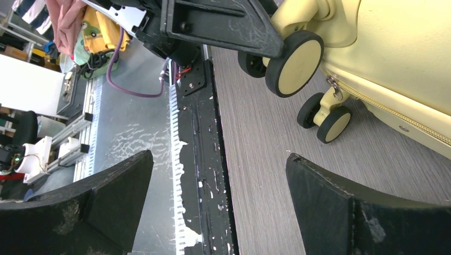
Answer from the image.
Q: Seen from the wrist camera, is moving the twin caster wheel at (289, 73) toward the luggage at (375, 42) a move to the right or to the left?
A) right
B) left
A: A) right
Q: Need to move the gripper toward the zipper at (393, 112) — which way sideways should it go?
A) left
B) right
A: B) right
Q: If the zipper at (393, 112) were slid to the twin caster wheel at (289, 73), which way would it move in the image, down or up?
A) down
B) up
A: B) up
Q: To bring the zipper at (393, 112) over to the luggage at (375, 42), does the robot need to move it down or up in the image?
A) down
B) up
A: B) up
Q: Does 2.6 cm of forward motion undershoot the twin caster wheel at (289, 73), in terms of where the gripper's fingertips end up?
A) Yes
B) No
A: A) Yes
